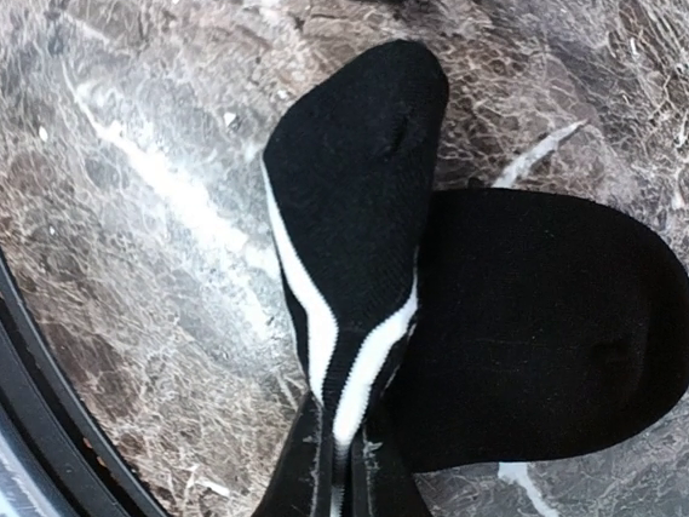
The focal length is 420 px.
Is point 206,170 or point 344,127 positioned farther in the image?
point 206,170

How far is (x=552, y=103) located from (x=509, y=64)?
0.053 feet

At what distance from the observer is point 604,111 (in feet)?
0.327

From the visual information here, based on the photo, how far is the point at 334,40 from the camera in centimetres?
10.4

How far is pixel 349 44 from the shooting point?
0.104 meters

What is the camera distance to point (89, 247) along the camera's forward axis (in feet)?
0.373

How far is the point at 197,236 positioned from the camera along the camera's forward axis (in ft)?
0.363

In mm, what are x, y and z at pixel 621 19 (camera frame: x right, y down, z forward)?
(88, -75, 96)

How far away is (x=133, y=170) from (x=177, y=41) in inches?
1.62

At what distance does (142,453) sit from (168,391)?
29mm

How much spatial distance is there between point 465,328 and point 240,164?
7.3cm

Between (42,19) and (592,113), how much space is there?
190mm

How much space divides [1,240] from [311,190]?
0.128 m

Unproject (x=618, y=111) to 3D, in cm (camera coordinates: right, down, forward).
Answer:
(8.1, -4.3, 9.9)

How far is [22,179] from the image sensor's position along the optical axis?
0.374 feet

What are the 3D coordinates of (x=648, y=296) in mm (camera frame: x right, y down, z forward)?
(89, 11, 99)

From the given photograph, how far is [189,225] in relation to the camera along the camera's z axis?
0.363 feet

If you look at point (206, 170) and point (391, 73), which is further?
point (206, 170)

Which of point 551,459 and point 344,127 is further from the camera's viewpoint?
point 551,459

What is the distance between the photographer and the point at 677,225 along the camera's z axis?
100 mm

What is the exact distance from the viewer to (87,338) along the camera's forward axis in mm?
116
